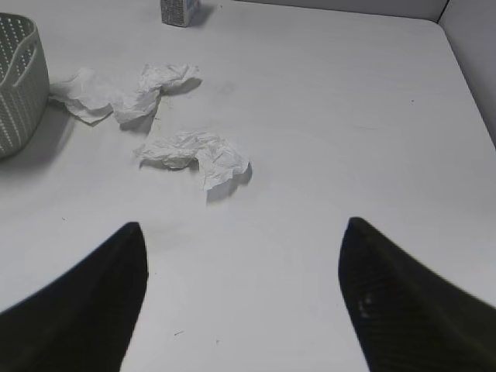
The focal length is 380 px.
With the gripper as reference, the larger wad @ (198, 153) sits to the left.
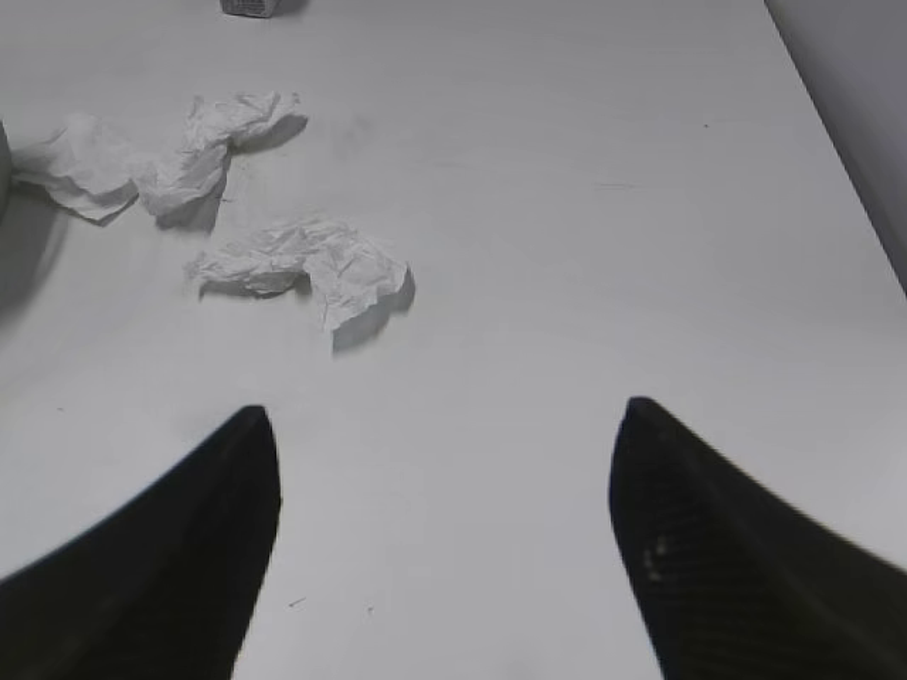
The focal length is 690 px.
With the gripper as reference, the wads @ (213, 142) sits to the left.
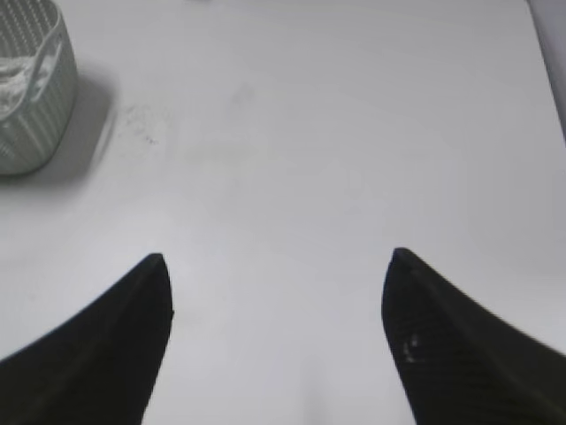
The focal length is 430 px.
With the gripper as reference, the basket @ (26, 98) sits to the left.
